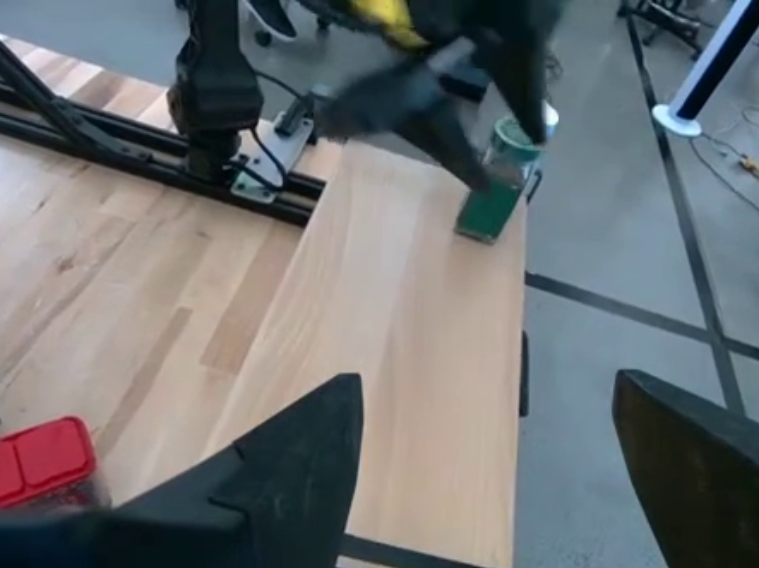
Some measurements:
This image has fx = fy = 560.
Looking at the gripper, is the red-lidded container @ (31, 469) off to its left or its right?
Left
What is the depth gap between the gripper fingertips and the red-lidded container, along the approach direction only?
19.8 cm
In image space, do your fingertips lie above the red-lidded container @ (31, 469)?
Yes
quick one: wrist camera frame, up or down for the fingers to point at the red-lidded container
Down
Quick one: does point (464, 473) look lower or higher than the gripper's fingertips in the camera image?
Lower
